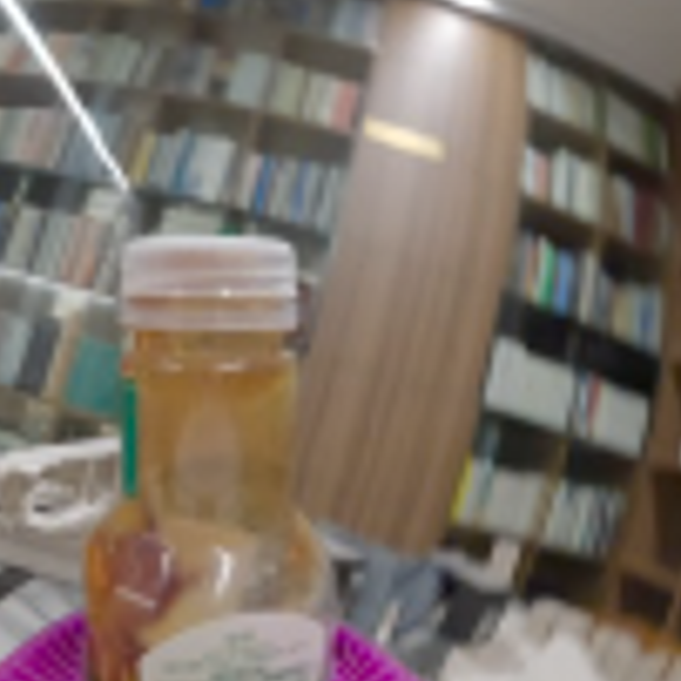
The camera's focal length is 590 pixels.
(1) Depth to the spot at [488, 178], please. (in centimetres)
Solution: 255.6 cm
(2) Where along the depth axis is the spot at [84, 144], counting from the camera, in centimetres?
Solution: 232.7 cm
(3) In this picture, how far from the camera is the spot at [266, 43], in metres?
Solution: 2.508 m
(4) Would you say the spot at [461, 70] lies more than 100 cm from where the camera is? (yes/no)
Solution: yes
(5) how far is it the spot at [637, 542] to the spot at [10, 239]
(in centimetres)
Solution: 320.6 cm
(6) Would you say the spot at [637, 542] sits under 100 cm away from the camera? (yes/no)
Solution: no
